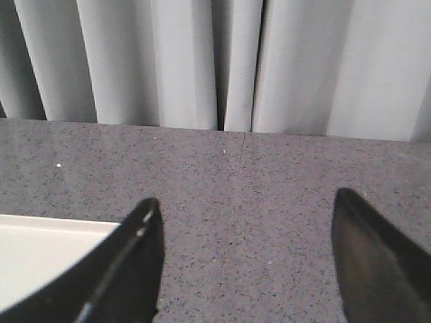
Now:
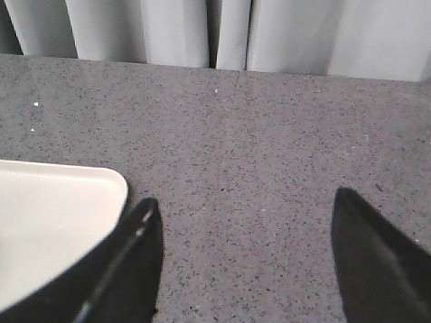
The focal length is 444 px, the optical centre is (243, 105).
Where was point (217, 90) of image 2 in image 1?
[225, 150]
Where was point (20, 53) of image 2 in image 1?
[44, 119]
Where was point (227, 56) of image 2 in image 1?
[234, 119]
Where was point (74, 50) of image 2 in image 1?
[94, 115]
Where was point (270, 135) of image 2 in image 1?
[275, 192]
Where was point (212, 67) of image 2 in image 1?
[220, 129]
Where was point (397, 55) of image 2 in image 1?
[390, 117]
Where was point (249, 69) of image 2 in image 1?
[255, 131]
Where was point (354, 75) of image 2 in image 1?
[352, 136]
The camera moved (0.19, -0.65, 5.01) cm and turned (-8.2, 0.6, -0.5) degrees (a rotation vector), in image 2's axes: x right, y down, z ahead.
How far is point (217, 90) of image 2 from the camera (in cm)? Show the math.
Match in image 1: (225, 150)
Lens distortion: small
With the camera's turn undone = (225, 150) rotated by (8.2, -0.6, 0.5) degrees = (220, 86)
Shift in y = 86 − 90 = -4 px, too small to triangulate
Estimated depth ≈ 58.4 cm
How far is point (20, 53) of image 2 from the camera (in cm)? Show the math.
Match in image 1: (44, 119)
Lens distortion: small
With the camera's turn undone = (44, 119) rotated by (8.2, -0.6, 0.5) degrees = (37, 53)
Shift in x = 37 − 20 = 17 px
Pixels from centre = 37 − 243 = -206 px
Depth = (focal length × move right − pixels from centre × move ahead) / shift = (444 × 0.19 − (-206) × 5.01) / 17 = (84.36 − (-1032.06)) / 17 = 1116.42 / 17 = 65.7 cm
